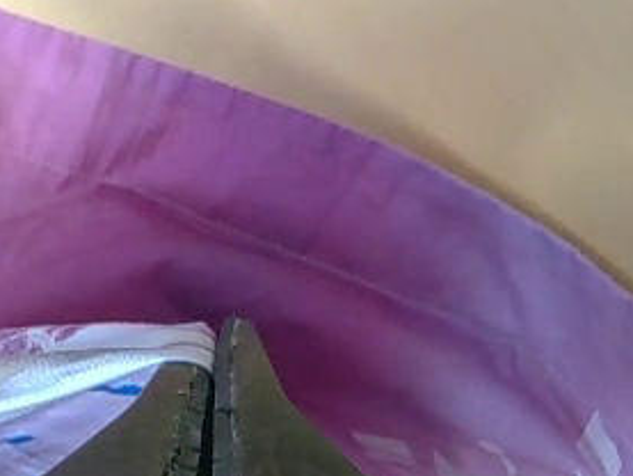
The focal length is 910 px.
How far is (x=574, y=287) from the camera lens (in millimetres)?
250

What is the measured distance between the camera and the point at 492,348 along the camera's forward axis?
264mm

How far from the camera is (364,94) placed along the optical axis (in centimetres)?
31.3

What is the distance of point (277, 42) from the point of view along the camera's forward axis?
34.0 centimetres

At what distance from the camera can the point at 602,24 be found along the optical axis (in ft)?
0.78

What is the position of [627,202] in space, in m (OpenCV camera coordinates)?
(0.082, -0.009, 0.245)

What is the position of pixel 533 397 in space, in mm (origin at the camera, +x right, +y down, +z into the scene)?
(61, 45, 261)

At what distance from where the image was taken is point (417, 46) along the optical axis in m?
0.29

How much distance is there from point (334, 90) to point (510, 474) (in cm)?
14.3

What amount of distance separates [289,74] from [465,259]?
11.6 cm

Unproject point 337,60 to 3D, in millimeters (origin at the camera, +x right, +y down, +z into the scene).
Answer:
(7, -62, 318)

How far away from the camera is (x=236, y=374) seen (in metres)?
0.12

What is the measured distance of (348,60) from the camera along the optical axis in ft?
1.03

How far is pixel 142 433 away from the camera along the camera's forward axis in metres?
0.10
